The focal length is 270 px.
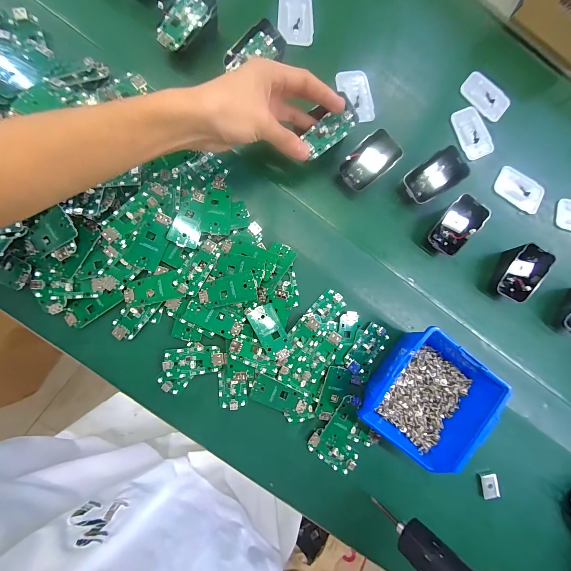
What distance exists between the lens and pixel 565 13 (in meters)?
0.336

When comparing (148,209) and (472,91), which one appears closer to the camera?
(148,209)

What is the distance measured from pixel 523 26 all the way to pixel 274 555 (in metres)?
0.790

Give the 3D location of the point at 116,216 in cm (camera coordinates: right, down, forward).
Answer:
(-17.6, -7.2, 27.9)

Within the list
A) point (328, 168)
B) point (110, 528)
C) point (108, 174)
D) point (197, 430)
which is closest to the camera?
point (110, 528)

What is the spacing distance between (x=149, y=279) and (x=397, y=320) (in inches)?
11.63

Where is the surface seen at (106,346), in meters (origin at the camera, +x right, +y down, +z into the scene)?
(-0.199, 0.068, 0.297)

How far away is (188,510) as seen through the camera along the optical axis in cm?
26.4

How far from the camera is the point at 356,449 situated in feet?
1.042

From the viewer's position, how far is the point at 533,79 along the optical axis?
1.337 feet

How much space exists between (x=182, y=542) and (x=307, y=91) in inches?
16.17

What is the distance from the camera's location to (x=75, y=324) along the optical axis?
28.9 cm

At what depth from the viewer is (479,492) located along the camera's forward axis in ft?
1.081

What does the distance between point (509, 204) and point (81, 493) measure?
1.905 feet

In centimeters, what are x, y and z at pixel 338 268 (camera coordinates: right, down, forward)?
(6.5, -2.0, 32.7)

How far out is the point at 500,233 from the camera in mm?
360

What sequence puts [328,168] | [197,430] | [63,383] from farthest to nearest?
[63,383], [328,168], [197,430]

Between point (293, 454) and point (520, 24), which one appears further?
point (520, 24)

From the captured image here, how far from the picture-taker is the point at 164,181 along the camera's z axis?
11.66 inches

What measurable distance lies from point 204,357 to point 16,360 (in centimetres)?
46.4

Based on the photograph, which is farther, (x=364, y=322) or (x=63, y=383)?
(x=63, y=383)

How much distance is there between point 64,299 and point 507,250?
53.5cm

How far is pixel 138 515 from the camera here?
20.3 centimetres
